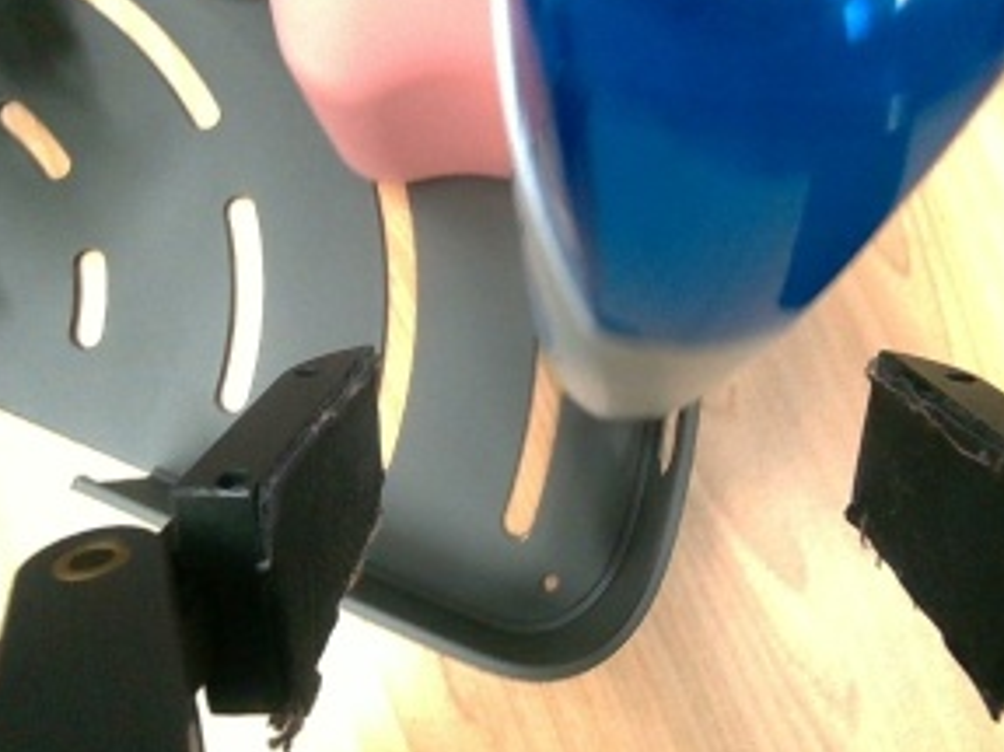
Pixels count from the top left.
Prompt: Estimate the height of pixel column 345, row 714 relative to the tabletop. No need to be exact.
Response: About 0 cm.

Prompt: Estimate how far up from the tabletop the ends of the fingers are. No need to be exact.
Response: About 9 cm.

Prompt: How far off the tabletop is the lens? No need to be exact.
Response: About 20 cm.

